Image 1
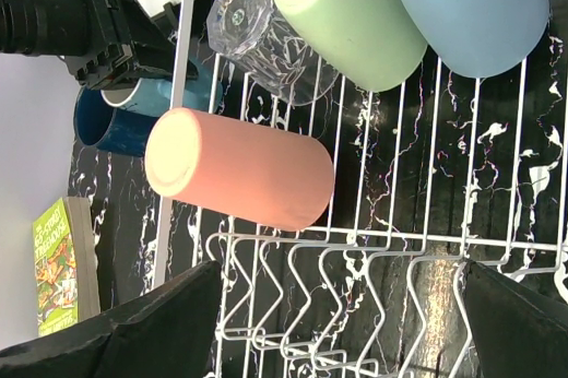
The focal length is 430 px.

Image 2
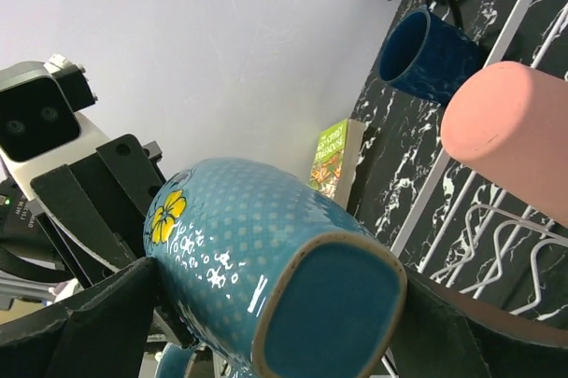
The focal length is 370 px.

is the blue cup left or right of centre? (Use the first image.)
Left
